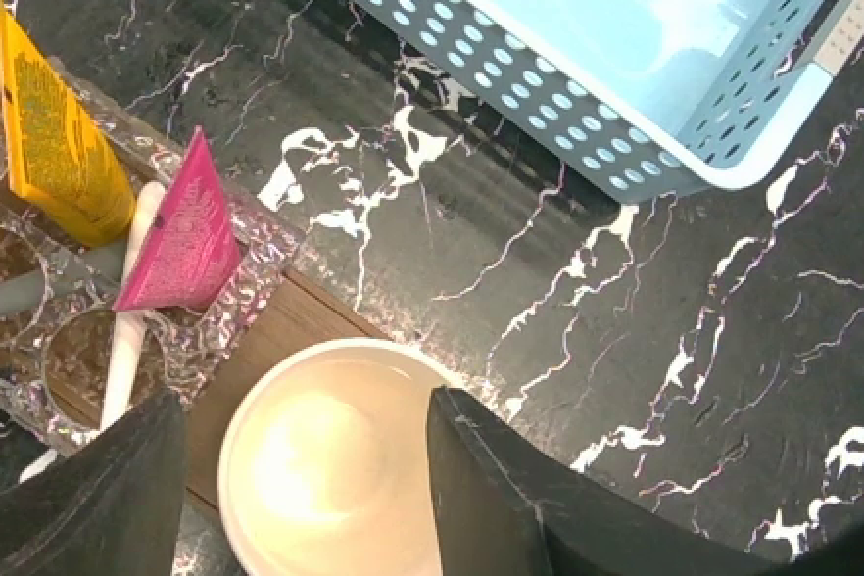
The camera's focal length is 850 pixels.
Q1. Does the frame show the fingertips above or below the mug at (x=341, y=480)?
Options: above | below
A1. above

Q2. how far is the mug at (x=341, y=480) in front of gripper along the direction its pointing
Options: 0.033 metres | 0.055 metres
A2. 0.033 metres

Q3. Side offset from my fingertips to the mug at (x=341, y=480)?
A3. Right 0.009 metres.

